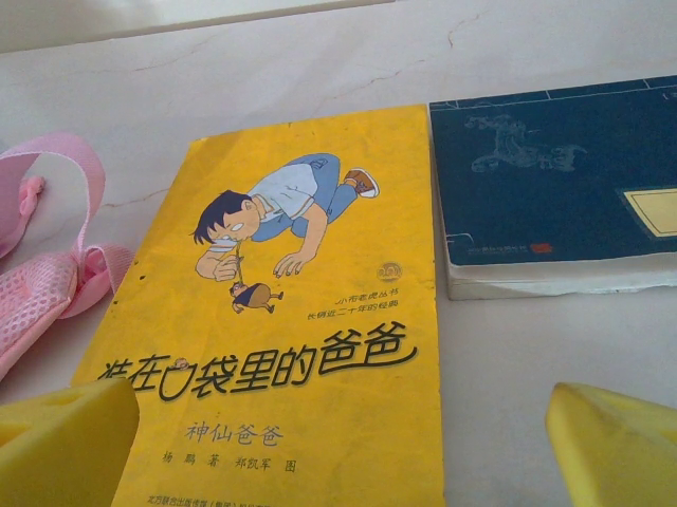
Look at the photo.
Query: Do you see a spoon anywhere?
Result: No.
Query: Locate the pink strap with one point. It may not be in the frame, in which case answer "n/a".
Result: x=53, y=274
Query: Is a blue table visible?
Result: No.
